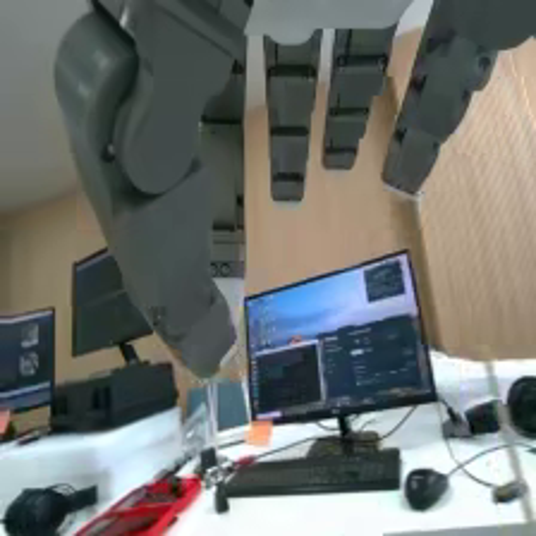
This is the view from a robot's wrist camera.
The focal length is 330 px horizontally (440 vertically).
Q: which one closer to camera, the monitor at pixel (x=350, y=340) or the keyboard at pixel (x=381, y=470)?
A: keyboard
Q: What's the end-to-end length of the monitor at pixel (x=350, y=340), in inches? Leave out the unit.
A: 20.5
